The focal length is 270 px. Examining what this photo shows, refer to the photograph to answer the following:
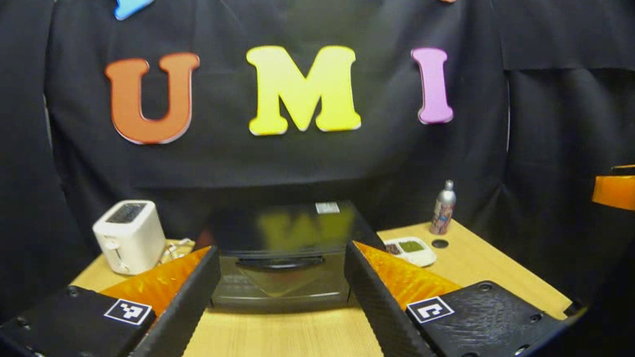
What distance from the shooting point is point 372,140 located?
2.655ft

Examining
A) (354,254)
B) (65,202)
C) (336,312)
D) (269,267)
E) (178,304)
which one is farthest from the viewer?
(65,202)

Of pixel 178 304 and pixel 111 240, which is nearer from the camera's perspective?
pixel 178 304

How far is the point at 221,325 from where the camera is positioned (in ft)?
1.362

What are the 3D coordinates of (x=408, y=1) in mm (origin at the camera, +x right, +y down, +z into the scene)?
(367, -702, 704)

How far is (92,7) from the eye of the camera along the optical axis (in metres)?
0.442

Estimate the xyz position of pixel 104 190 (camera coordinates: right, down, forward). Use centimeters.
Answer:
(-68.5, 8.0, 65.1)

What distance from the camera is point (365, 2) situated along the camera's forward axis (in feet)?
2.317

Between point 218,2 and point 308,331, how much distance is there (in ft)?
3.309

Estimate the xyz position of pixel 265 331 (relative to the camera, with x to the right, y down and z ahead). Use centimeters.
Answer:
(-8.4, 34.0, 41.5)

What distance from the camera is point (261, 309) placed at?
45.8 centimetres

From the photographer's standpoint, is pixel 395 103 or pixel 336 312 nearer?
pixel 336 312

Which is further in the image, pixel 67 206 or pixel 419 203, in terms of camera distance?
pixel 419 203

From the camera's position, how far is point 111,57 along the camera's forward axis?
0.548 metres

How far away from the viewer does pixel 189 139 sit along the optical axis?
68.1 centimetres

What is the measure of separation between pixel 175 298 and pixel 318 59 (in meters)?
0.785

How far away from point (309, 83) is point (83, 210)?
3.032 feet

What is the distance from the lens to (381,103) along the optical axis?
0.796m

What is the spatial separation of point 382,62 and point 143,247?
3.033 ft

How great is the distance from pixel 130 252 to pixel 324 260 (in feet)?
1.393

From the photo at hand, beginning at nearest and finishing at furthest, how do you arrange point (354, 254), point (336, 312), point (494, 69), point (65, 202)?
1. point (354, 254)
2. point (336, 312)
3. point (65, 202)
4. point (494, 69)

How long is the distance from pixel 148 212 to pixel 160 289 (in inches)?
23.04

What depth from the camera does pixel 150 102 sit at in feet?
2.081
